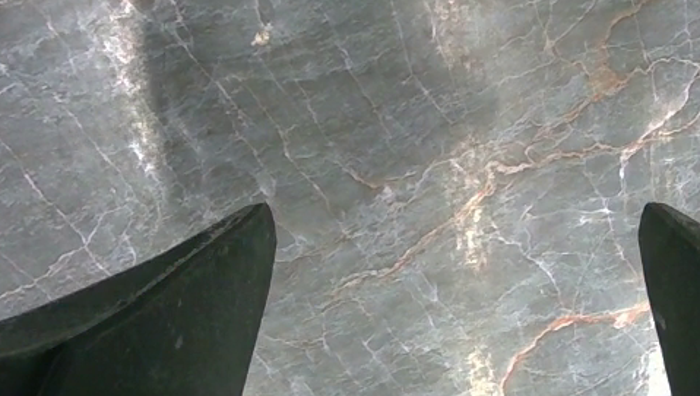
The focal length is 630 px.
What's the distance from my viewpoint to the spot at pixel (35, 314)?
It's roughly 9.8cm from the lens.
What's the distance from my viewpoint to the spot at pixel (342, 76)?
It's roughly 18.1cm from the lens.
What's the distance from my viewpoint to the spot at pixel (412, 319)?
It's roughly 21.4cm from the lens.
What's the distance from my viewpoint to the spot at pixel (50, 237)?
It's roughly 18.8cm from the lens.
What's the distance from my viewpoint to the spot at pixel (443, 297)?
It's roughly 21.2cm from the lens.
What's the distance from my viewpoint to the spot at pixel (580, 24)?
It's roughly 18.3cm from the lens.
